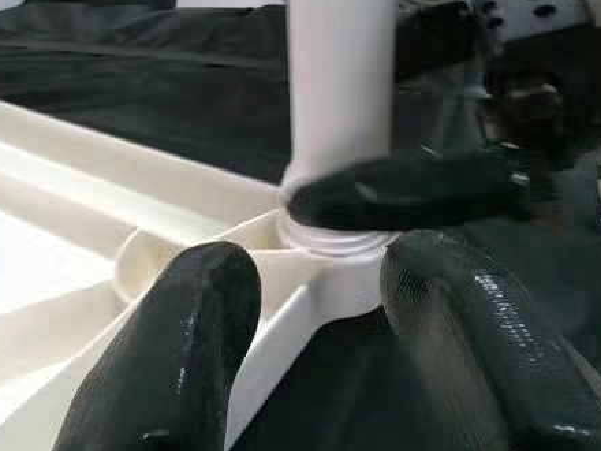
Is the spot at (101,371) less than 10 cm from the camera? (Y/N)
Y

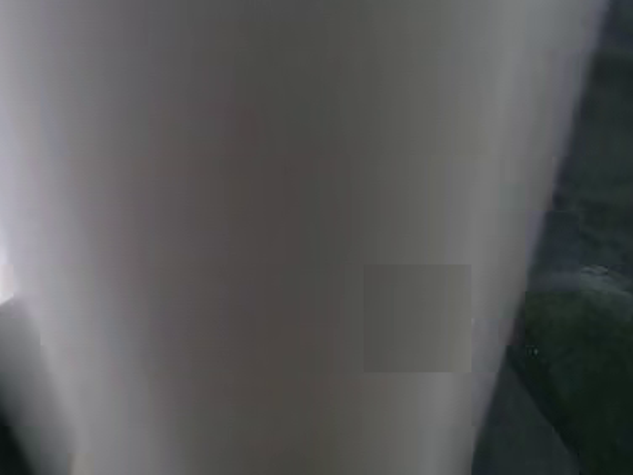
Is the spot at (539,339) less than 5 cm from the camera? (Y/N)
N

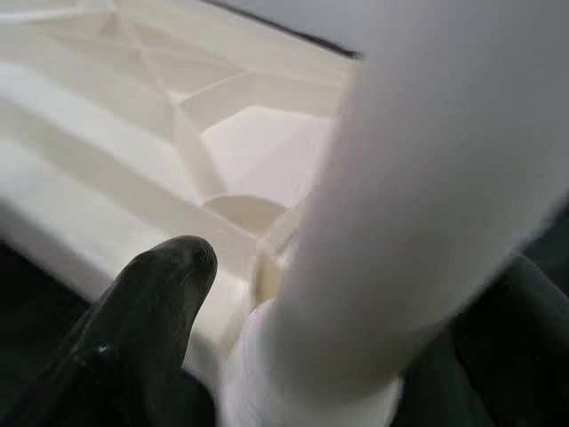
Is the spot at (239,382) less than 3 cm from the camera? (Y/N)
N

